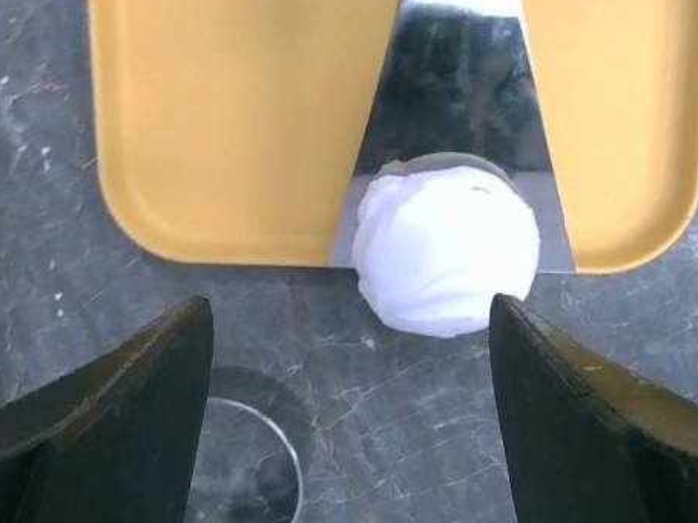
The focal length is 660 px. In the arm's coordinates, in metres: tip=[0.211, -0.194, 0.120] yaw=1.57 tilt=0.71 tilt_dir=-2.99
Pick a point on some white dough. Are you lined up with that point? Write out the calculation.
White dough: at (448, 236)
Spot straight below the gripper: (375, 257)
Gap right in the image: about 0.023 m
Gap up in the image: about 0.006 m
Image right, in the arm's axes = (cos(yaw), sin(yaw)) = (cos(1.57), sin(1.57)) = (0.001, 1.000)
Image up, in the arm's axes = (-sin(yaw), cos(yaw)) = (-1.000, 0.001)
Move = gap right * image right + gap up * image up = 0.023 * (0.001, 1.000) + 0.006 * (-1.000, 0.001) = (-0.006, 0.023) m
Target = tip + move = (0.211, -0.194) + (-0.006, 0.023) = (0.205, -0.171) m
Length of the move = sqrt((-0.006)^2 + 0.023^2) = 0.024 m
Lined up (within 0.02 m)? 0.024 >= 0.02, so no
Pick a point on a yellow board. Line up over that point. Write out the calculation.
Yellow board: at (240, 22)
Spot straight below the gripper: (375, 257)
Gap right in the image: about -0.055 m
Gap up in the image: about 0.078 m
Image right, in the arm's axes = (cos(yaw), sin(yaw)) = (cos(1.57), sin(1.57)) = (0.001, 1.000)
Image up, in the arm's axes = (-sin(yaw), cos(yaw)) = (-1.000, 0.001)
Move = gap right * image right + gap up * image up = -0.055 * (0.001, 1.000) + 0.078 * (-1.000, 0.001) = (-0.078, -0.055) m
Target = tip + move = (0.211, -0.194) + (-0.078, -0.055) = (0.133, -0.249) m
Length of the move = sqrt((-0.078)^2 + (-0.055)^2) = 0.095 m
Already lined up (within 0.02 m)? 0.095 >= 0.02, so no
